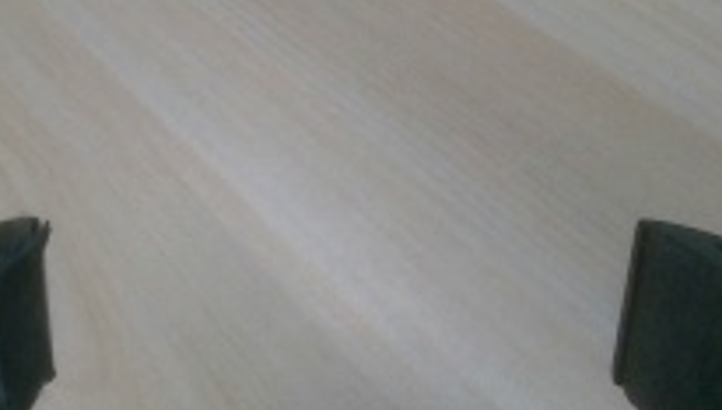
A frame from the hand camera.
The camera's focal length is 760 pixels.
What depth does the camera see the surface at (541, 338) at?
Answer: Roughly 15.0 centimeters from the viewpoint.
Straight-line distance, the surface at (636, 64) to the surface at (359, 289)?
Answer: Just about 8.4 centimeters.
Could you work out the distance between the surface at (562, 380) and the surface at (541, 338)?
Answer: roughly 0.9 centimeters
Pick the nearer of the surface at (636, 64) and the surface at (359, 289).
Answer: The surface at (359, 289), by the look of it.
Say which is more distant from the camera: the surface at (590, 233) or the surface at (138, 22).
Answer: It would be the surface at (138, 22).
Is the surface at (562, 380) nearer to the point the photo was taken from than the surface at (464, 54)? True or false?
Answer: true
